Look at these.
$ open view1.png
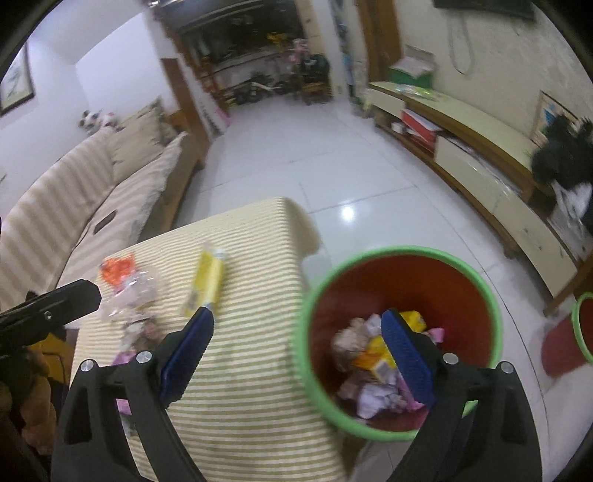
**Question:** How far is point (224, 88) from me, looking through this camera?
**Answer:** around 350 centimetres

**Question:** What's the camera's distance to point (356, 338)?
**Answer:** around 31 centimetres

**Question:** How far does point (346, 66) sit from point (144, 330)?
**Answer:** around 324 centimetres

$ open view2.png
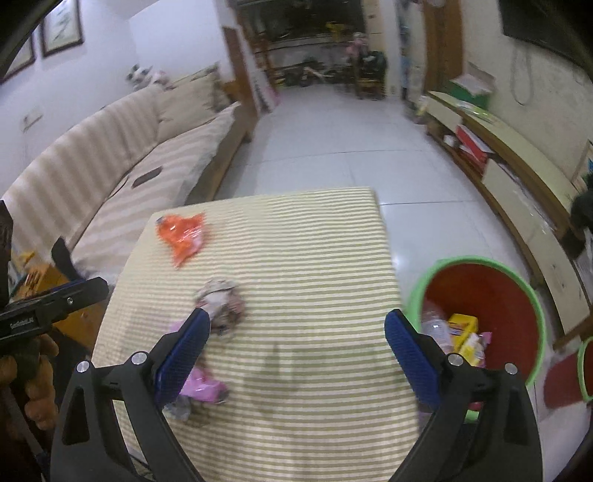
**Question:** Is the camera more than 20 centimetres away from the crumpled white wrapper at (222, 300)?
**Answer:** yes

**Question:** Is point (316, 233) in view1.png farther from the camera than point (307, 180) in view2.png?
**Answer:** no

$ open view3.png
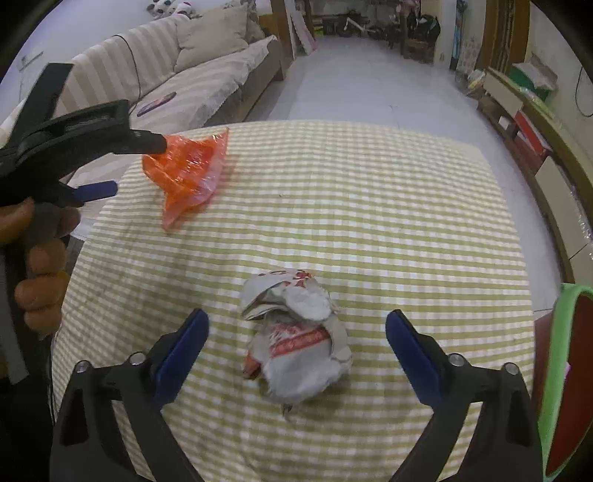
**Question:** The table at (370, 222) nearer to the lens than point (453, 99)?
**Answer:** yes

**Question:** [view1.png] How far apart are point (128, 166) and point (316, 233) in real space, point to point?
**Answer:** around 145 centimetres

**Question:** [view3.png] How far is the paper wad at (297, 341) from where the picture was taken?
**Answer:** around 9 centimetres

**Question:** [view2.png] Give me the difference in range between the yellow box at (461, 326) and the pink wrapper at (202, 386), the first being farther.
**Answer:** around 12 centimetres

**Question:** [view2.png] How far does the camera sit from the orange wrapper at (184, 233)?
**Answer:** around 39 centimetres

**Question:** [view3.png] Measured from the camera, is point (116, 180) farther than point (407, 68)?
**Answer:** no

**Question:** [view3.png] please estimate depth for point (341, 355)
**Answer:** around 9 centimetres

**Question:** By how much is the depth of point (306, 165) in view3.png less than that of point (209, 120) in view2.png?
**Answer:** 104 centimetres

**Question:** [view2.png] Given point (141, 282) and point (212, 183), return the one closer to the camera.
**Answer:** point (141, 282)

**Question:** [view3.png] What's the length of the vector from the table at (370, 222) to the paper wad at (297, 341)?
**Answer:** around 12 centimetres

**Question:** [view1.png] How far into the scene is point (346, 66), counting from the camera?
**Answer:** around 217 centimetres

